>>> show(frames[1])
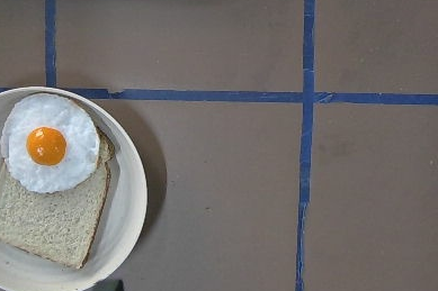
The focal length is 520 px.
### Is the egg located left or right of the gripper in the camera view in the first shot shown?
left

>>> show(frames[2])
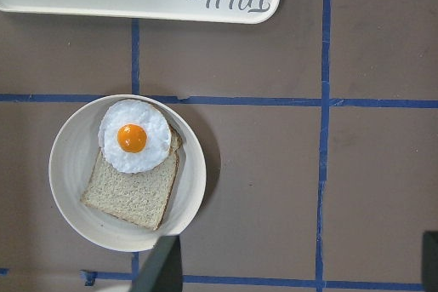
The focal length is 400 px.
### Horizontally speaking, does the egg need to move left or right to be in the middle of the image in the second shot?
right

